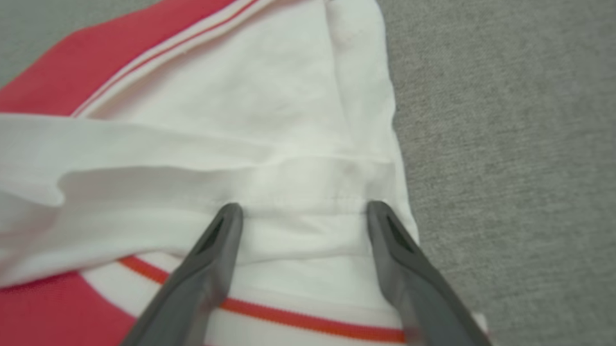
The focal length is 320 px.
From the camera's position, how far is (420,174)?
0.10 meters

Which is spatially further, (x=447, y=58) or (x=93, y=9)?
(x=93, y=9)

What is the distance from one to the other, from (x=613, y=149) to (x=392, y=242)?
7.3 centimetres

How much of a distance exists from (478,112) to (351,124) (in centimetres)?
4.3

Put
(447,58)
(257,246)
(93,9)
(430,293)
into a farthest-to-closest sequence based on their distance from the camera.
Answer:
1. (93,9)
2. (447,58)
3. (257,246)
4. (430,293)

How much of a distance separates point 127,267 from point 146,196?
2.2 centimetres

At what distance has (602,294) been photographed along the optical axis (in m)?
0.08

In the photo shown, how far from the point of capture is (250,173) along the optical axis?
100 mm

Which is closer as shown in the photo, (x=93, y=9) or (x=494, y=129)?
(x=494, y=129)

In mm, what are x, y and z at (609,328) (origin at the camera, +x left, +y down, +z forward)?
(-73, 38, 75)

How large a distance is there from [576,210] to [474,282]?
0.04 meters

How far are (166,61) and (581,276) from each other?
142 millimetres

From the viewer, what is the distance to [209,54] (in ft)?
0.37

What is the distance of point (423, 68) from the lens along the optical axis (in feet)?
0.40

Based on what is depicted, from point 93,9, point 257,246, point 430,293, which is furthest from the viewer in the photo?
point 93,9

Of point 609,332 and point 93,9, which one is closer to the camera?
point 609,332

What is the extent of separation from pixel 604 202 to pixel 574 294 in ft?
0.09

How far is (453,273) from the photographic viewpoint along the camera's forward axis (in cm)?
8.7

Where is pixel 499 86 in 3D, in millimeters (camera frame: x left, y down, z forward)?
(-65, -29, 112)

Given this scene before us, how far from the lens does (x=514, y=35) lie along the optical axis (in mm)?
121

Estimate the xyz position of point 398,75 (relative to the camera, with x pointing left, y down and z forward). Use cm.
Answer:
(-3.4, -3.7, 12.3)

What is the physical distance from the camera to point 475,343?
2.42 inches

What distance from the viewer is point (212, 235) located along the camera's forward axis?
87mm
